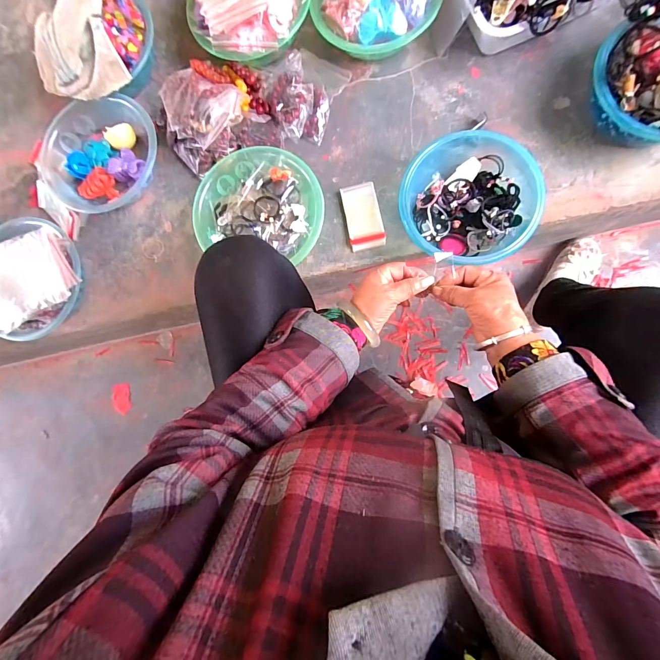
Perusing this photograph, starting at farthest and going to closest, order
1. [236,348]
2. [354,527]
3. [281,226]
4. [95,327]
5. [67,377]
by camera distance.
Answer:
[67,377] → [95,327] → [281,226] → [236,348] → [354,527]

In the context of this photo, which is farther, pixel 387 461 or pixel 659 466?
pixel 659 466

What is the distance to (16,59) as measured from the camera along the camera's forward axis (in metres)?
0.748

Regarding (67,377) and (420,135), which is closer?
(420,135)

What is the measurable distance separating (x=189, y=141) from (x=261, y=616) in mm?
746

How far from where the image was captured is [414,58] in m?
0.652

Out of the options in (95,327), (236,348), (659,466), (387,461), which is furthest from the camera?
(95,327)

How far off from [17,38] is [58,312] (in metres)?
0.653

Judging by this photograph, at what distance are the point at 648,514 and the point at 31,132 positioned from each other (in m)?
1.211

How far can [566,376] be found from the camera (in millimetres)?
321

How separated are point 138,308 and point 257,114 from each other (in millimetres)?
463

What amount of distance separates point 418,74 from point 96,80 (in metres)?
0.609

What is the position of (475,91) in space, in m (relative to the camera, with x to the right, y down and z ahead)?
(0.280, -0.460, 0.635)

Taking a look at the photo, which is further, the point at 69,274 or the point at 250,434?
the point at 69,274

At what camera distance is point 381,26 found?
0.578 m

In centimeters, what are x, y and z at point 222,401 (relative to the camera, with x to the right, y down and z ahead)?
(-10.6, 7.0, 32.3)

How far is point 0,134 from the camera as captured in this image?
744 mm

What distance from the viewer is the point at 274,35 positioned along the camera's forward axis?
607 millimetres

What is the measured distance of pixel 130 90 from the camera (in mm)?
664

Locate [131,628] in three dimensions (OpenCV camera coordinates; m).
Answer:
(-0.086, 0.130, 0.143)

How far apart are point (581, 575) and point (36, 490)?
1.239 meters

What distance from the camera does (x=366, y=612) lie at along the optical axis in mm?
134

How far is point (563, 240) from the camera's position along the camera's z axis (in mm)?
733
